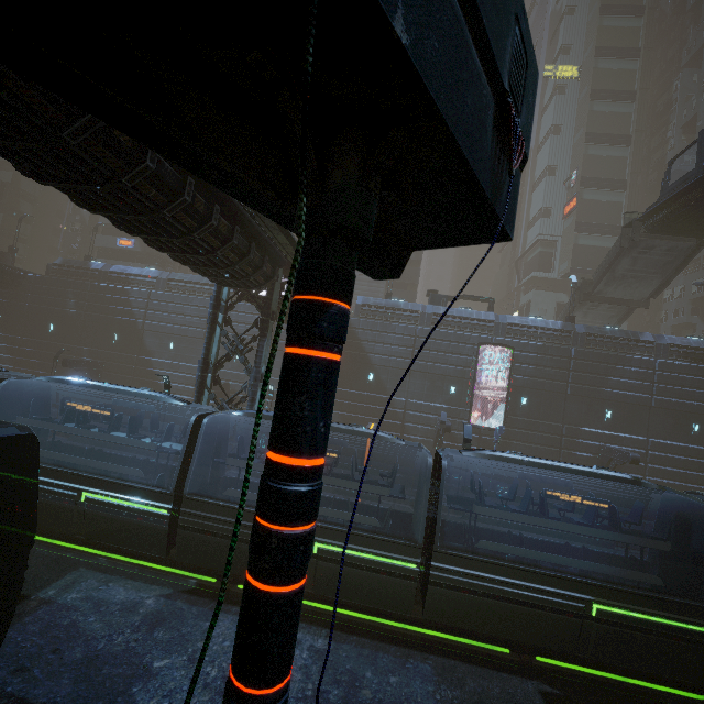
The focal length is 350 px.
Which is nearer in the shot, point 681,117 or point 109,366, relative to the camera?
point 109,366

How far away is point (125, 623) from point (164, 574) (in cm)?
220

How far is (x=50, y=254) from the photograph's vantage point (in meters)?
55.2

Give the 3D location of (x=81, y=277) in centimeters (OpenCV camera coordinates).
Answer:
(-2560, -704, 3338)

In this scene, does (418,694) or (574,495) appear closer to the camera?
(418,694)

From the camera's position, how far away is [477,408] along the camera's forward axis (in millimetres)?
27938

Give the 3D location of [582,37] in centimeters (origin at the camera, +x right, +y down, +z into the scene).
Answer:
(3239, -4414, 4947)

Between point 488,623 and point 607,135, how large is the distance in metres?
57.4

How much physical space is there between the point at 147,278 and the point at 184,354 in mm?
8172

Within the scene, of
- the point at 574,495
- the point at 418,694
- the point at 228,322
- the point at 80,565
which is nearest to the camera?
the point at 418,694

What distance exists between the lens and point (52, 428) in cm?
1283

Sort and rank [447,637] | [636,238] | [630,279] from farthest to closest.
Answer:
[630,279]
[636,238]
[447,637]

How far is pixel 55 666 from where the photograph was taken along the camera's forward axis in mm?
8586

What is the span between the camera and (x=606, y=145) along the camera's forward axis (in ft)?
148

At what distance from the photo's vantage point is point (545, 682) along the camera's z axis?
10484mm

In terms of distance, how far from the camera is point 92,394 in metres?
31.1

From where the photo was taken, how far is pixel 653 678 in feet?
35.3

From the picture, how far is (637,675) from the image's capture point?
1082cm

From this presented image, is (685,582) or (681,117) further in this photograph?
(681,117)

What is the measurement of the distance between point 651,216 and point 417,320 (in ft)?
56.5

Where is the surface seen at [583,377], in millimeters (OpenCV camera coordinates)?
(17812, 1989, 27078)

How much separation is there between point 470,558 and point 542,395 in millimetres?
20518

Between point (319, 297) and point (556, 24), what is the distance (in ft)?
257
